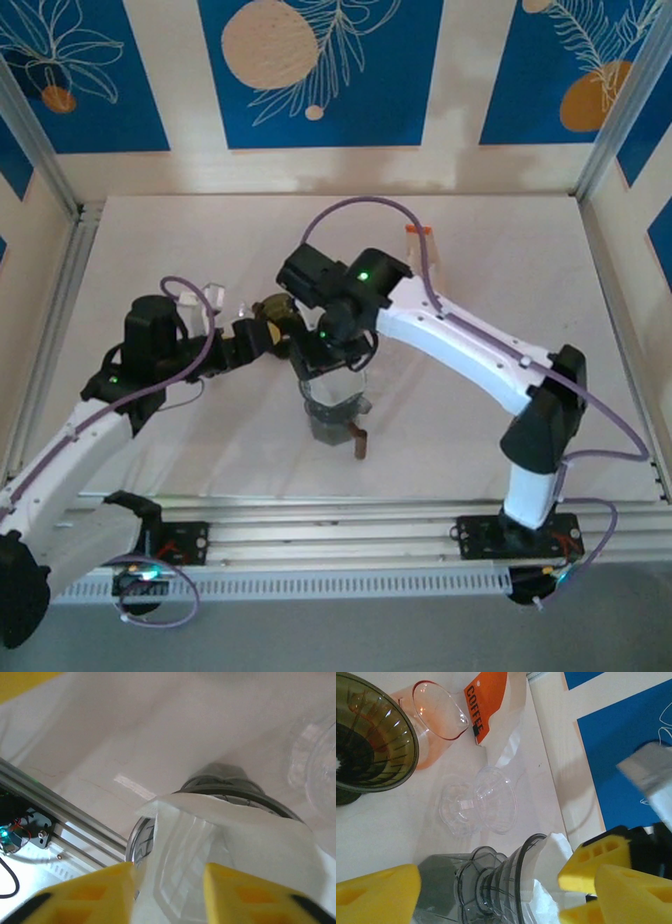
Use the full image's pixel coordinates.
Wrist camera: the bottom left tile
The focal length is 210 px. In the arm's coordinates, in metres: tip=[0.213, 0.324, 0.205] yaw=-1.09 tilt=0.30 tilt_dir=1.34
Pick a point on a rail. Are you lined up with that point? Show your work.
Rail: at (63, 814)
Spot straight below the gripper: (202, 785)
Gap right in the image ≈ -0.229 m
Gap up in the image ≈ -0.060 m
Image right, in the arm's axes = (cos(yaw), sin(yaw)) = (cos(-1.09), sin(-1.09)) = (0.462, -0.887)
Image up, in the arm's axes = (-sin(yaw), cos(yaw)) = (0.887, 0.462)
Move = gap right × image right + gap up × image up = -0.229 × (0.462, -0.887) + (-0.060) × (0.887, 0.462) = (-0.159, 0.175) m
Target = tip + move = (0.213, 0.324) + (-0.159, 0.175) = (0.054, 0.499) m
Distance to move = √((-0.159)² + 0.175²) = 0.236 m
Lined up (within 0.02 m)? 0.236 ≥ 0.02, so no
